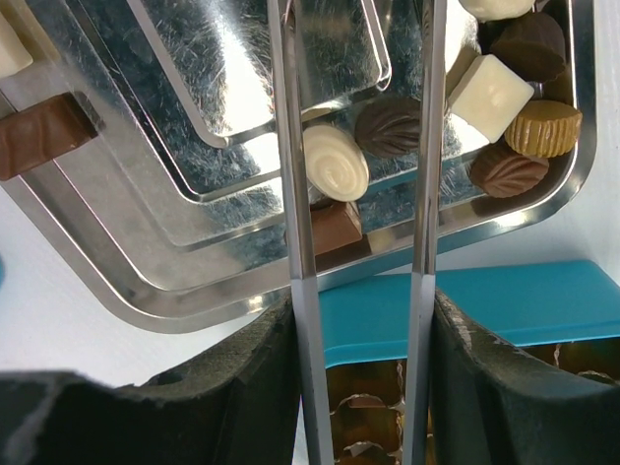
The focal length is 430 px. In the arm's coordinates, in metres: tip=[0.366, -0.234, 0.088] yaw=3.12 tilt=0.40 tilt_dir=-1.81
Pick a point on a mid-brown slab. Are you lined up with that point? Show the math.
Mid-brown slab: at (335, 224)
Where the gripper would land: (354, 219)
Error right in the image ≈ -0.009 m
Error up in the image ≈ -0.002 m
Image right, in the arm's axes = (cos(yaw), sin(yaw)) = (cos(3.12), sin(3.12)) = (-1.000, 0.022)
Image up, in the arm's axes = (-sin(yaw), cos(yaw)) = (-0.022, -1.000)
Move = error right * image right + error up * image up = -0.009 * (-1.000, 0.022) + (-0.002) * (-0.022, -1.000) = (0.009, 0.002) m
Target = tip + move = (0.366, -0.234) + (0.009, 0.002) = (0.375, -0.232) m
Distance to move = sqrt(0.009^2 + 0.002^2) = 0.009 m
Lined up (within 0.02 m)? 0.009 < 0.02, so yes
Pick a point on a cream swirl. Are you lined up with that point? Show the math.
Cream swirl: at (336, 163)
Where the gripper would land: (354, 219)
Error right in the image ≈ -0.008 m
Error up in the image ≈ 0.027 m
Image right, in the arm's axes = (cos(yaw), sin(yaw)) = (cos(3.12), sin(3.12)) = (-1.000, 0.022)
Image up, in the arm's axes = (-sin(yaw), cos(yaw)) = (-0.022, -1.000)
Move = error right * image right + error up * image up = -0.008 * (-1.000, 0.022) + 0.027 * (-0.022, -1.000) = (0.007, -0.027) m
Target = tip + move = (0.366, -0.234) + (0.007, -0.027) = (0.373, -0.261) m
Distance to move = sqrt(0.007^2 + (-0.027)^2) = 0.028 m
Lined up (within 0.02 m)? 0.028 >= 0.02, so no
